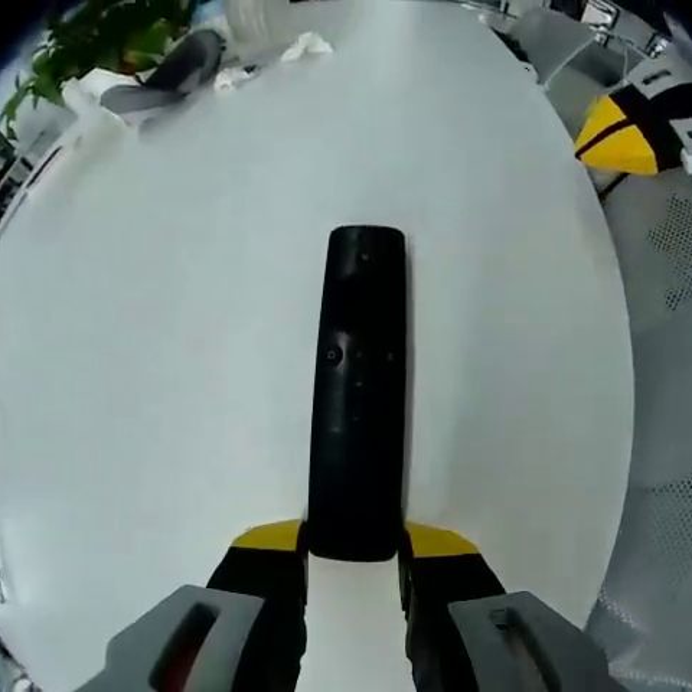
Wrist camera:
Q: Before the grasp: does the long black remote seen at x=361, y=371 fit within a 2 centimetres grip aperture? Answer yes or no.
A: No
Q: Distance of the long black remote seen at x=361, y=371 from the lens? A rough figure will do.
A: 12 centimetres
